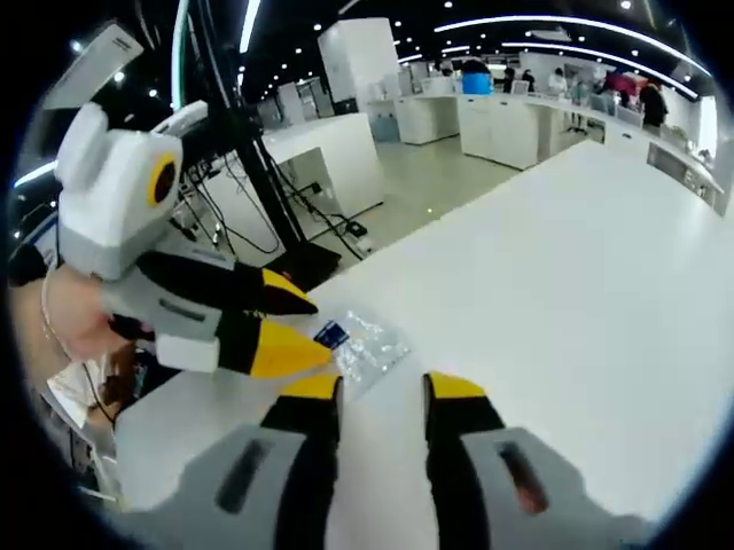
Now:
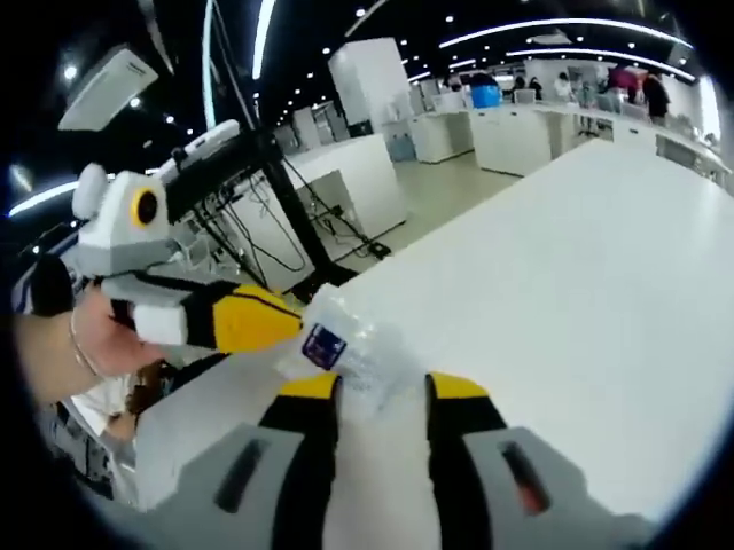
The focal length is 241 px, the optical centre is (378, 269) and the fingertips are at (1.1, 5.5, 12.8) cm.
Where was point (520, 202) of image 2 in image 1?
[513, 199]
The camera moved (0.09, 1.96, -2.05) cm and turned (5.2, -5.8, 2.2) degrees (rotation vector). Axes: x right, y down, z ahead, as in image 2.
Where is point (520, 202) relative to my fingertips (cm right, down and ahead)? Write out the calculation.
Same point in image 1: (513, 199)
Lens distortion: too large to triangulate
Depth ≈ 24.0 cm
Right of the camera ≈ 16.6 cm
Down from the camera ≈ -7.9 cm
From the fingertips = (right, down, depth) - fingertips = (16.6, -7.9, 24.0) - (1.1, 5.5, 12.8) = (15.5, -13.4, 11.2) cm
Would closing now pinch that exact spot? no
